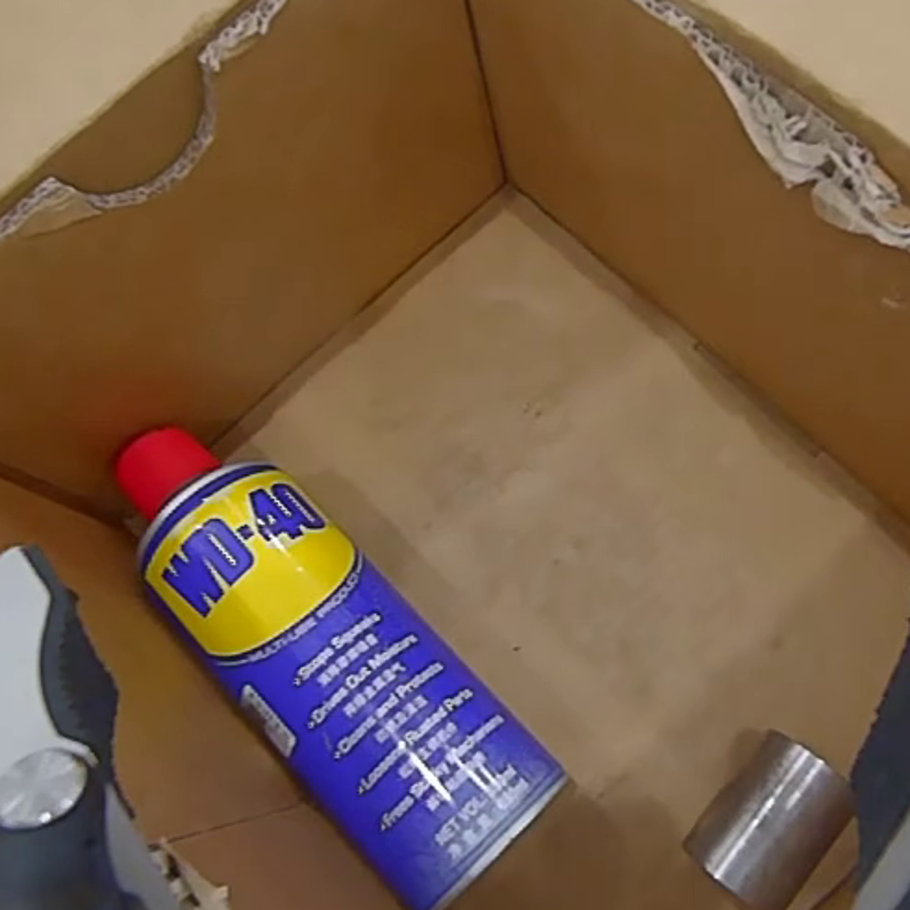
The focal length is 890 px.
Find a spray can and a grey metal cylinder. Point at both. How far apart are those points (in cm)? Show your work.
Spray can: pixel (358, 694), depth ~ 27.2 cm
Grey metal cylinder: pixel (762, 836), depth ~ 27.9 cm
Gap across the image ~ 13.5 cm
Depth gap = 27.9 - 27.2 = 0.7 cm
Straight-line distance = sqrt(gap across the image**2 + depth gap**2) = sqrt(13.5**2 + 0.7**2) = 13.5 cm
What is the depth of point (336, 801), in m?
0.27
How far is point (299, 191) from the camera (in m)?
0.29
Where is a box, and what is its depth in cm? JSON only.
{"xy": [712, 156], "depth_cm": 24.7}
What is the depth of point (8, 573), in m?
0.11
